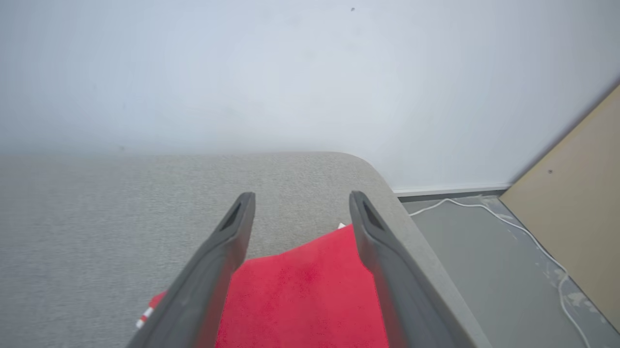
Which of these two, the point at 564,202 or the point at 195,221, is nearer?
the point at 195,221

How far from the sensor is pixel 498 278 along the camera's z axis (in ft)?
2.007

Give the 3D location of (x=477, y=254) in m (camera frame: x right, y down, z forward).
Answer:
(0.470, 0.227, 0.650)

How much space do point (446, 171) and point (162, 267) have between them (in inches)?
32.25

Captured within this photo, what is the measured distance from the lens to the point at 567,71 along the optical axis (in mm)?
595

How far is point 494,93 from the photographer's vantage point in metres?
0.578

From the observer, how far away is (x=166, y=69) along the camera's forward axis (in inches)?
14.67

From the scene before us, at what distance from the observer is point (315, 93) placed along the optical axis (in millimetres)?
470

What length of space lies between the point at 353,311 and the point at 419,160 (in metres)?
0.628

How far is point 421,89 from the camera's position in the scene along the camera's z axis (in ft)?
1.708

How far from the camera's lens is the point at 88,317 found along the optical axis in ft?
0.586

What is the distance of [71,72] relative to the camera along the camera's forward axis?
0.338 meters

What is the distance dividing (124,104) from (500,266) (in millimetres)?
942

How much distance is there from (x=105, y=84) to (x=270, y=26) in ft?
0.896

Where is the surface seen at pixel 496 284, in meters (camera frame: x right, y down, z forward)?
(0.485, 0.289, 0.599)

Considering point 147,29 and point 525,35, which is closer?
point 147,29

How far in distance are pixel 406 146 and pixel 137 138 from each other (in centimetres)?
62.5

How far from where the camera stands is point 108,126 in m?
0.413

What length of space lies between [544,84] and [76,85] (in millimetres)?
1027

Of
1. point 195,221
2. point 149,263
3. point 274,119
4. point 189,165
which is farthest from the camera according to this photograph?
point 274,119

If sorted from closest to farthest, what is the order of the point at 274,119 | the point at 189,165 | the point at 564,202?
the point at 189,165, the point at 274,119, the point at 564,202

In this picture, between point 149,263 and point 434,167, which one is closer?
point 149,263

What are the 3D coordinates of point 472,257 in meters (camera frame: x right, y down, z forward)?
(0.452, 0.233, 0.645)
